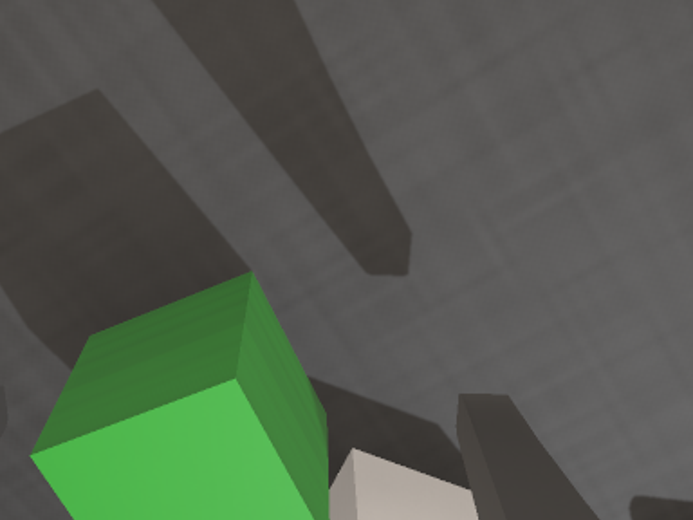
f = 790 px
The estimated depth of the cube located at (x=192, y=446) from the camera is 9.9 centimetres.
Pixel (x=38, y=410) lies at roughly 13.0 centimetres from the camera.
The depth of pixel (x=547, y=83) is 11.0 centimetres.
